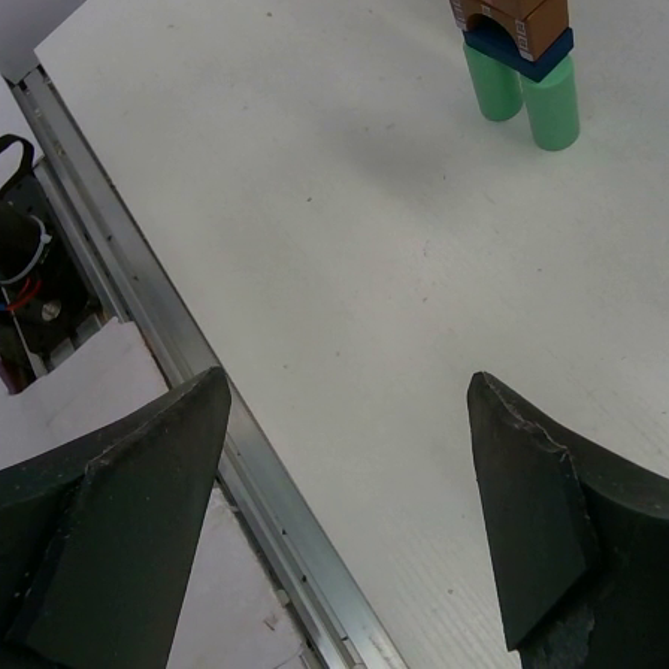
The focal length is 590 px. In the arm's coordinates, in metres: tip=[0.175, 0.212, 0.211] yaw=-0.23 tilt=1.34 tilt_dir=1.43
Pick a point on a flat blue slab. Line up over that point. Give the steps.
Flat blue slab: pixel (536, 67)
Going straight down, the gripper lands at: (487, 494)
Error right in the image ≈ 0.058 m
Error up in the image ≈ 0.211 m
Image right, in the arm's axes = (cos(yaw), sin(yaw)) = (cos(-0.23), sin(-0.23)) = (0.974, -0.228)
Image up, in the arm's axes = (-sin(yaw), cos(yaw)) = (0.228, 0.974)
Move = error right * image right + error up * image up = 0.058 * (0.974, -0.228) + 0.211 * (0.228, 0.974) = (0.105, 0.192) m
Target = tip + move = (0.175, 0.212) + (0.105, 0.192) = (0.280, 0.404) m
Distance to move = sqrt(0.105^2 + 0.192^2) = 0.219 m
Already lined up (within 0.02 m)? 0.219 >= 0.02, so no
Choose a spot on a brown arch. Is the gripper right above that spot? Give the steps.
Brown arch: pixel (506, 14)
Going straight down, the gripper lands at: (487, 494)
Error right in the image ≈ 0.048 m
Error up in the image ≈ 0.218 m
Image right, in the arm's axes = (cos(yaw), sin(yaw)) = (cos(-0.23), sin(-0.23)) = (0.974, -0.228)
Image up, in the arm's axes = (-sin(yaw), cos(yaw)) = (0.228, 0.974)
Move = error right * image right + error up * image up = 0.048 * (0.974, -0.228) + 0.218 * (0.228, 0.974) = (0.096, 0.201) m
Target = tip + move = (0.175, 0.212) + (0.096, 0.201) = (0.271, 0.413) m
Distance to move = sqrt(0.096^2 + 0.201^2) = 0.223 m
Lined up (within 0.02 m)? 0.223 >= 0.02, so no
